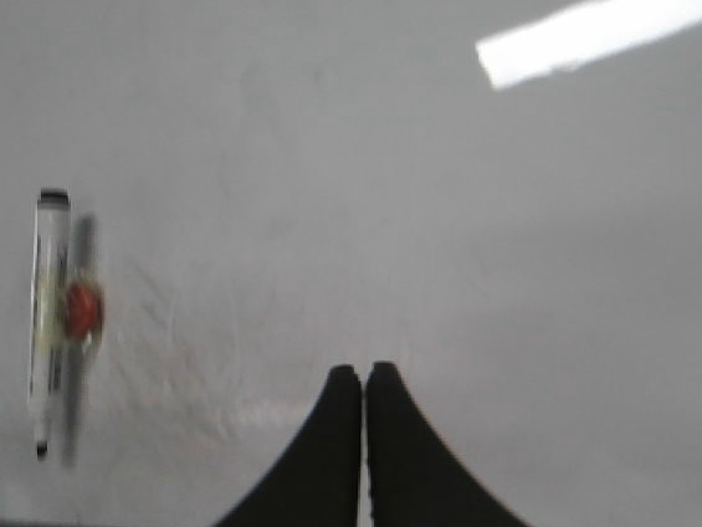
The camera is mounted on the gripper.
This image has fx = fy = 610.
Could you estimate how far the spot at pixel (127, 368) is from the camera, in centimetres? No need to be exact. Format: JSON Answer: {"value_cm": 32}
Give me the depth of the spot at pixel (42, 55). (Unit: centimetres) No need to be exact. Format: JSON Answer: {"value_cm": 38}
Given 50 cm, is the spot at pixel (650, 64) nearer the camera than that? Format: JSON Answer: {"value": true}
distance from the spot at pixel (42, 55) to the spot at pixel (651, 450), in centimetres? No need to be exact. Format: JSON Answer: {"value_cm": 39}
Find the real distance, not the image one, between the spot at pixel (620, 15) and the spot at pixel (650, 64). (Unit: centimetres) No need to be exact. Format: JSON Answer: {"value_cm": 2}
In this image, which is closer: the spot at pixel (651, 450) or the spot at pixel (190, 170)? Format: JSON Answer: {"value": "spot at pixel (651, 450)"}
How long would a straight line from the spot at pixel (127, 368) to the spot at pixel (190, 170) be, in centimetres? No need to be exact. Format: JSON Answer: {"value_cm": 11}
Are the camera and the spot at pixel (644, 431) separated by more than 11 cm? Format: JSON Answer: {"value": true}
